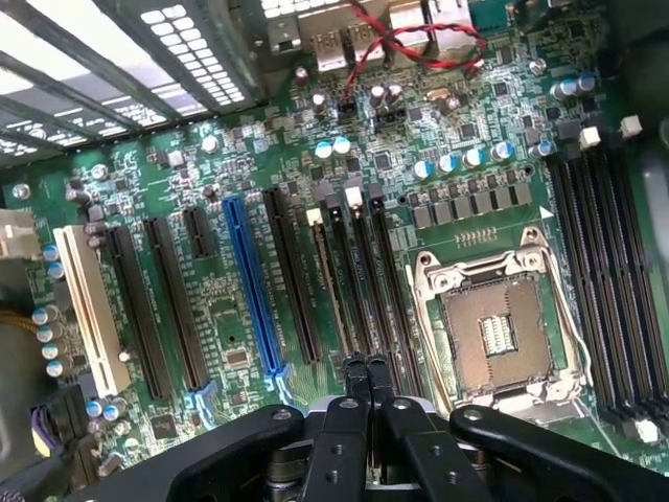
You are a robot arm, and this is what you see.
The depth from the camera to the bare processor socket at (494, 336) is 0.214 metres.
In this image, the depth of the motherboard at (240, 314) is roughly 0.214 metres.
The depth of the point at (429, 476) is 0.075 metres.
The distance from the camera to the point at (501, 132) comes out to 0.209 metres.
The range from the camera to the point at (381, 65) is 0.203 metres.
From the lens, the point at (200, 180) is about 0.211 metres away.
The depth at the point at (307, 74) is 0.206 metres.
